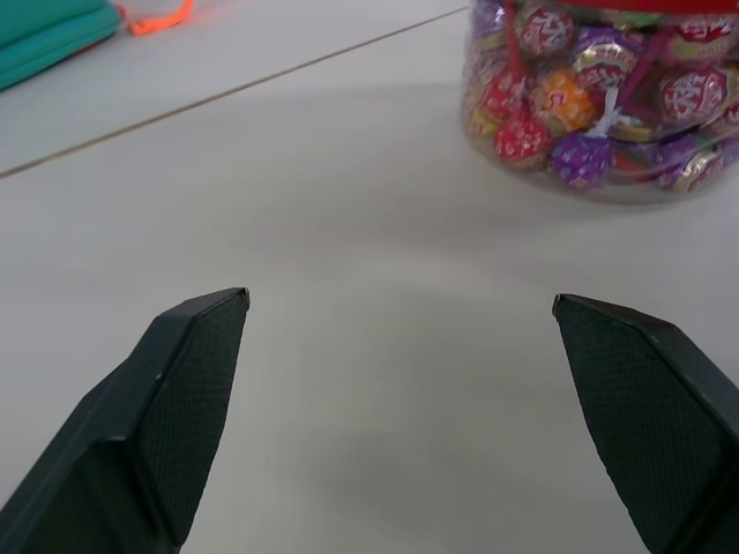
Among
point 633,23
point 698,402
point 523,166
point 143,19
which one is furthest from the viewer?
point 143,19

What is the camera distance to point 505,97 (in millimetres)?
191

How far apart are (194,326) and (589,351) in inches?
2.83

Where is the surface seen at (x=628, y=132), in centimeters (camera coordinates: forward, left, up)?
(16.9, -9.8, 5.6)

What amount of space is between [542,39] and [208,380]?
0.540 ft

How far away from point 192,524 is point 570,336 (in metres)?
0.080

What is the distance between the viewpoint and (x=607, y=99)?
164mm

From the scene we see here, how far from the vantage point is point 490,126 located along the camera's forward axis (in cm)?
20.4

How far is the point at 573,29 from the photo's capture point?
0.157m

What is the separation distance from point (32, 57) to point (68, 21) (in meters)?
0.036

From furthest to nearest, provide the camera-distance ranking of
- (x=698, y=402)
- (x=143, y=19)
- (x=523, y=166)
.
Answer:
(x=143, y=19), (x=523, y=166), (x=698, y=402)

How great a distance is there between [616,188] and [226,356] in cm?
17.1

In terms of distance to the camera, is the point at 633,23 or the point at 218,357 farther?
the point at 633,23

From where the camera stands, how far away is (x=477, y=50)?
195mm

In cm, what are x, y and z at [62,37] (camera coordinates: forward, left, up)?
(29.1, 19.9, 15.7)

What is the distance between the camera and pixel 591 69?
0.160 metres

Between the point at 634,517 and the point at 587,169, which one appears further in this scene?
the point at 587,169

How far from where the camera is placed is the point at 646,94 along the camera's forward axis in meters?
0.159

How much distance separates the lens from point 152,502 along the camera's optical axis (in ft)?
0.200

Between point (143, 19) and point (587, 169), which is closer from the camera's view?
point (587, 169)

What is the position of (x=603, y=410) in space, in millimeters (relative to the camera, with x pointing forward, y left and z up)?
(81, -42, -24)

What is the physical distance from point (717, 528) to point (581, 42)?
154 millimetres

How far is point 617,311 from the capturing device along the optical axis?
0.083m
